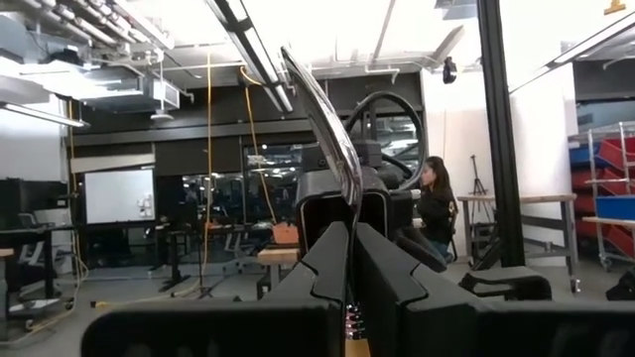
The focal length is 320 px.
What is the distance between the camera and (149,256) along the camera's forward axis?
4812mm

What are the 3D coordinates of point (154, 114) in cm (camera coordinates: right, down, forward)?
(-250.0, -100.6, 479.6)

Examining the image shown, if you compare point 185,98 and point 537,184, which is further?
point 185,98

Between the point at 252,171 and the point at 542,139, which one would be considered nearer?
the point at 542,139

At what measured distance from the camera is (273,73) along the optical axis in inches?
127.62

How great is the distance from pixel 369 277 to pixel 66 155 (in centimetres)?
581.6

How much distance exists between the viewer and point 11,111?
3703mm

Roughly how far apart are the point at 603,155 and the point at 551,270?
1560 mm

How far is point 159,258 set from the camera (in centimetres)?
482.1

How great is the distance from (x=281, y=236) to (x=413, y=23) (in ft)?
9.99

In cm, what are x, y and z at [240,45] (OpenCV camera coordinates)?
(-62.1, -105.7, 247.9)

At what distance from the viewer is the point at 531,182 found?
3890 mm

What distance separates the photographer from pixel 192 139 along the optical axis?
487.2 centimetres

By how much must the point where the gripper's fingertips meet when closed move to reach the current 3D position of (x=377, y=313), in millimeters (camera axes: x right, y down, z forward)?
(3, 12, -34)

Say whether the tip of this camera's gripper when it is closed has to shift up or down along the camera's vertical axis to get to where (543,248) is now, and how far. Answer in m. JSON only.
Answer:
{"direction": "down", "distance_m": 0.757}

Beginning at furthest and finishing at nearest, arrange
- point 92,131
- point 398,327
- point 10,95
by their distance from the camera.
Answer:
point 92,131 > point 10,95 > point 398,327

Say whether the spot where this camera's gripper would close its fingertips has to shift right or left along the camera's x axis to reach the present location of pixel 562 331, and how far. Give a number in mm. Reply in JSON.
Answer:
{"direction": "right", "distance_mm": 17}

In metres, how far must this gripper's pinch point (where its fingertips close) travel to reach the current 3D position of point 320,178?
0.06

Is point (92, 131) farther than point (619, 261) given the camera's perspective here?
Yes

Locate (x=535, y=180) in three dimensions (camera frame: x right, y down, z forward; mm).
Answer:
(2620, -6, 3889)

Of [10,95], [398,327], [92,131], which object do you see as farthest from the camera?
[92,131]

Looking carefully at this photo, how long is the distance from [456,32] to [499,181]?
4199 mm

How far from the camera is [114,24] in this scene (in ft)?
10.17

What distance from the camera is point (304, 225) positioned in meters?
0.15

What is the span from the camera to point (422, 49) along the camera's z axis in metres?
4.51

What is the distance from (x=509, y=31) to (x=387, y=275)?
440.6cm

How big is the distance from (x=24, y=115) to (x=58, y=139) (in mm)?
559
